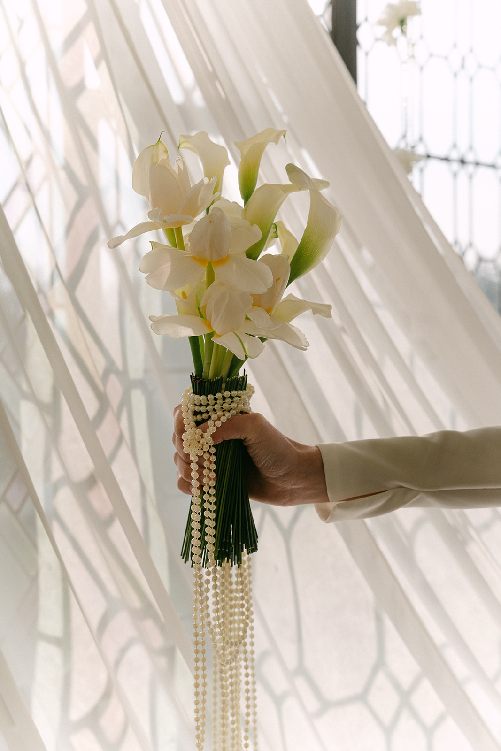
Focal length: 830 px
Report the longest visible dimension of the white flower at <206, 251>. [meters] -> 0.12
